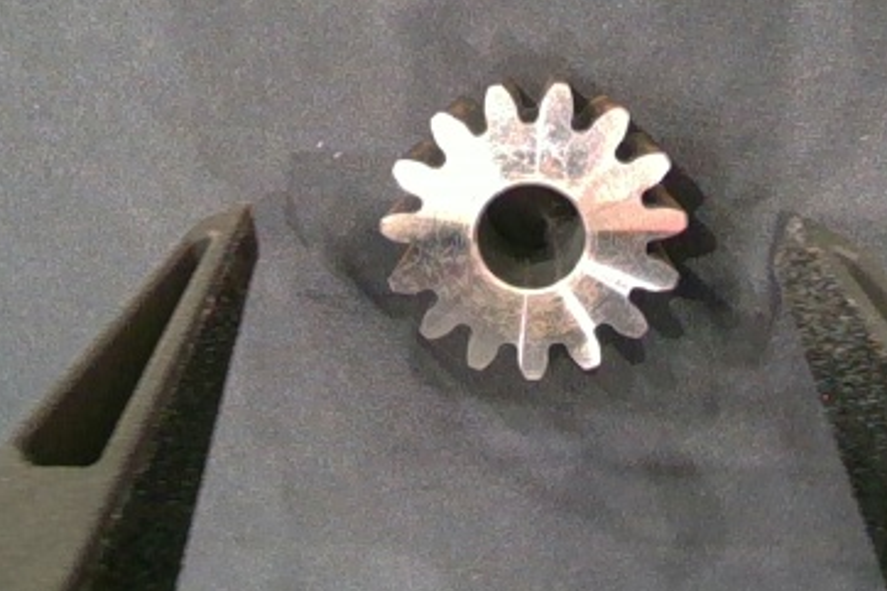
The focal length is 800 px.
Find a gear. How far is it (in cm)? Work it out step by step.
Location: (535, 224)
Edges: (511, 342), (560, 85)
Size in pixels = sqrt((560 - 511)**2 + (342 - 85)**2) = 262 px
True size ~ 3.7 cm
Depth = focal length * true size / size in pixels = 800 * 3.7 / 262 = 11.3 cm
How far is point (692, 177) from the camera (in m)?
0.131
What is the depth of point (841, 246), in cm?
11.3
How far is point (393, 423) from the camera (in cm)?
14.8
